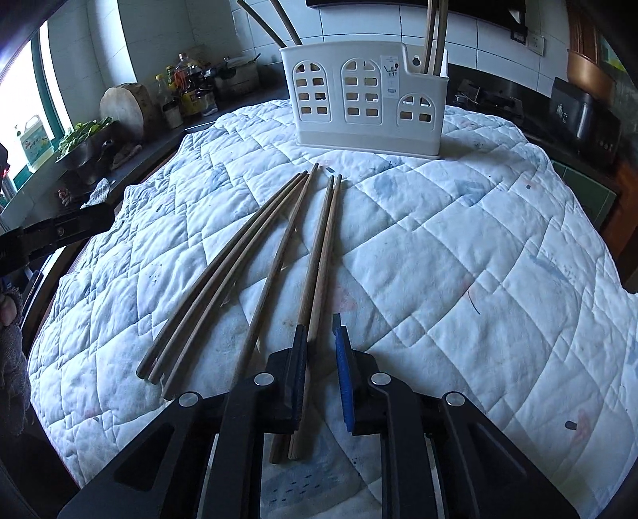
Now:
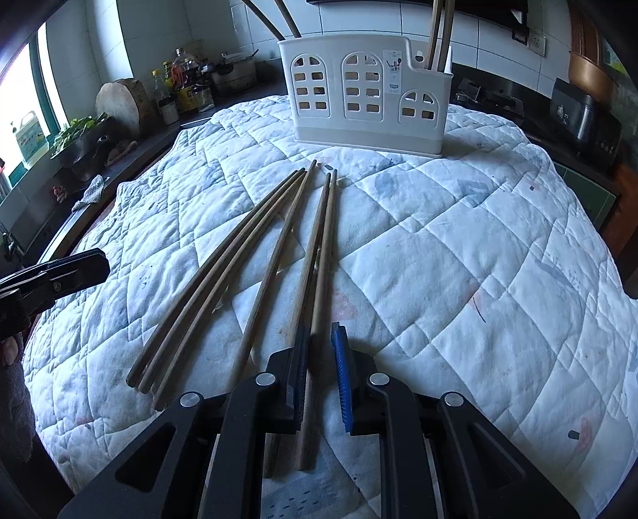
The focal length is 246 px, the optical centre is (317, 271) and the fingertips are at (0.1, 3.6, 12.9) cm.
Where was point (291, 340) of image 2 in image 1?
[292, 336]
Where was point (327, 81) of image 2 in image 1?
[328, 87]
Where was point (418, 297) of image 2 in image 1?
[414, 291]
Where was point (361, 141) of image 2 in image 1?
[360, 144]
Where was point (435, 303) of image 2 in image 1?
[431, 297]
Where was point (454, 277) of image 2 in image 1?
[449, 272]
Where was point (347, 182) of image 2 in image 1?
[348, 184]
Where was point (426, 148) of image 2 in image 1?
[424, 150]
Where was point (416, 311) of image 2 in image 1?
[413, 305]
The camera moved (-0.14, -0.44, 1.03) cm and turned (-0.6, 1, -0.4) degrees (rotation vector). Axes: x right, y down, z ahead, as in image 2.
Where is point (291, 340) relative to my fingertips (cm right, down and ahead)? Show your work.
Match in image 1: (292, 336)
Lens distortion: small
With the camera's turn undone = (292, 336) rotated by (0.6, -1, 0.4) degrees = (287, 333)
Shift in y = 333 − 340 = -7 px, too small to triangulate
Estimated depth ≈ 13.0 cm
Right of the camera = (x − centre x) × depth ÷ focal length = (291 − 317) × 13.0 ÷ 246 = -1.4 cm
Down from the camera = (y − centre y) × depth ÷ focal length = (340 − 271) × 13.0 ÷ 246 = 3.6 cm
From the fingertips = (right, down, depth) − fingertips = (-1.4, 3.6, 13.0) − (0.1, 3.6, 12.9) = (-1.5, 0.0, 0.1) cm
Would closing now pinch that exact spot? yes
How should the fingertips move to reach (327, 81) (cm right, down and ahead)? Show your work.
Match in image 1: (328, 87)
Lens distortion: too large to triangulate
Estimated depth ≈ 21.3 cm
Right of the camera ≈ 1.1 cm
Down from the camera ≈ -21.1 cm
From the fingertips = (right, down, depth) − fingertips = (1.1, -21.1, 21.3) − (0.1, 3.6, 12.9) = (1.0, -24.7, 8.4) cm
Would closing now pinch that exact spot? no
